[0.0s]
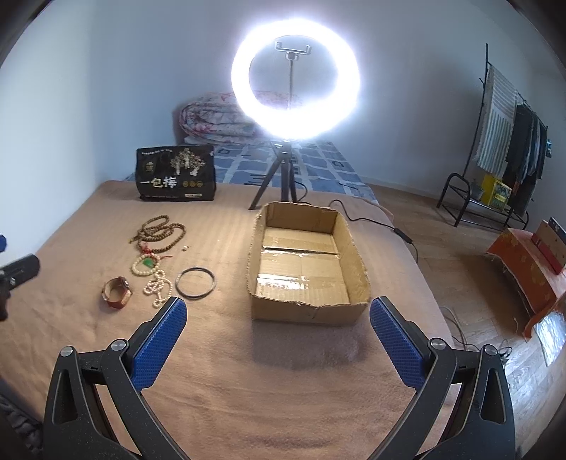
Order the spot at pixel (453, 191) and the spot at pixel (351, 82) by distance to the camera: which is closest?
spot at pixel (351, 82)

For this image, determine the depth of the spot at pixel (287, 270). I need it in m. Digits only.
0.382

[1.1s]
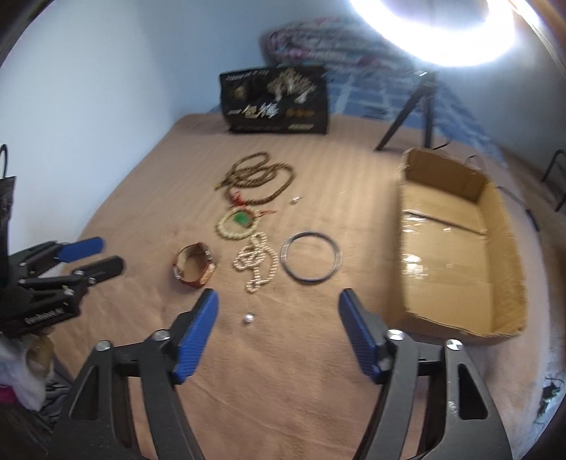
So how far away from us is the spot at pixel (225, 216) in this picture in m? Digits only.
0.315

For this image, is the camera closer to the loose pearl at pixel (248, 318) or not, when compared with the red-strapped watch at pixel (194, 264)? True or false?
true

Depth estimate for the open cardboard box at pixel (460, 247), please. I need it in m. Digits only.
0.218

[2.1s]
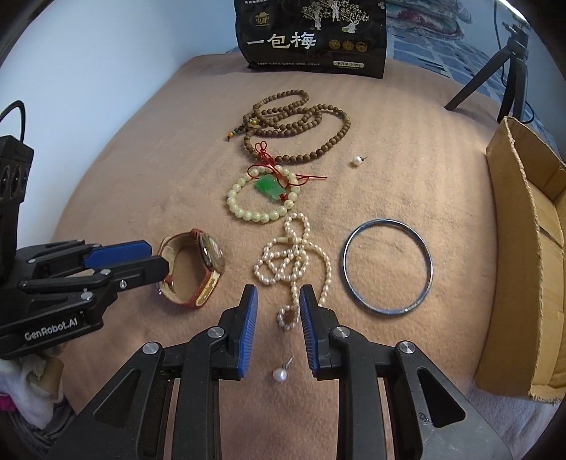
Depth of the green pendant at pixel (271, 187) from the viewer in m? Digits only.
0.181

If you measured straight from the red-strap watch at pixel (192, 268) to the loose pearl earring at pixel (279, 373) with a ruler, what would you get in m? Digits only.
0.102

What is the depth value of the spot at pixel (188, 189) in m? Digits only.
0.201

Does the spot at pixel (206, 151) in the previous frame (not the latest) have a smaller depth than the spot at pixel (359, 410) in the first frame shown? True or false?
false

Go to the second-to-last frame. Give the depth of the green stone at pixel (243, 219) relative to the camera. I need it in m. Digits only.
0.307

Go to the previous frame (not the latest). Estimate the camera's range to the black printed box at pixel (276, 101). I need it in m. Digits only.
0.388

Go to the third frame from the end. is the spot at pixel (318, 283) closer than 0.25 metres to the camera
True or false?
false

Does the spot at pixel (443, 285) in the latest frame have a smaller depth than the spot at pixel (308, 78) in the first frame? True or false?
true

